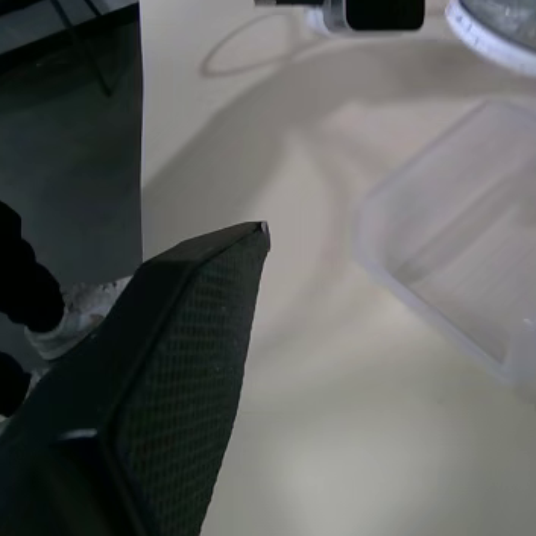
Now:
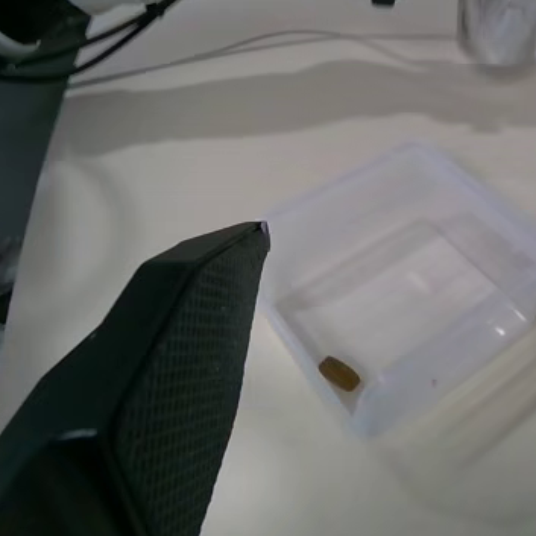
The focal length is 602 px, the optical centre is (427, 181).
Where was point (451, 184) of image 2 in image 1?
[533, 137]
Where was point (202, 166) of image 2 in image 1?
[285, 165]
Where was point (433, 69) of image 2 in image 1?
hidden
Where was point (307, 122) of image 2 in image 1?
[375, 106]
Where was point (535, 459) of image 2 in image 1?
out of view
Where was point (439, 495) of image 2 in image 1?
out of view
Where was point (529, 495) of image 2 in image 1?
out of view
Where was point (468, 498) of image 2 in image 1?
out of view
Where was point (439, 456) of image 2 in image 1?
out of view
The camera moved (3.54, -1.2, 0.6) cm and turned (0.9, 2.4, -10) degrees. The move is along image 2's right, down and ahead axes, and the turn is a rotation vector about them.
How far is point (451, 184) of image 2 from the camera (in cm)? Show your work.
Same point in image 1: (533, 137)
Lens distortion: small
Corrected for the turn = (533, 137) rotated by (-0.9, -2.4, 10) degrees = (512, 163)
Parallax in x = 512 - 451 = 61 px
Pixels from centre = 512 - 427 = 85 px
Depth = (focal length × move right - pixels from centre × move ahead) / parallax = (602 × 3.54 - 85 × 0.6) / 61 = (2131.08 - 51) / 61 = 2080.08 / 61 = 34.1 cm
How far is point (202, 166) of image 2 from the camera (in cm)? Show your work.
Same point in image 1: (285, 165)
Lens distortion: small
Corrected for the turn = (285, 165) rotated by (-0.9, -2.4, 10) degrees = (263, 147)
Parallax in x = 263 - 202 = 61 px
Pixels from centre = 263 - 427 = -164 px
Depth = (focal length × move right - pixels from centre × move ahead) / parallax = (602 × 3.54 - (-164) × 0.6) / 61 = (2131.08 - (-98.4)) / 61 = 2229.48 / 61 = 36.5 cm
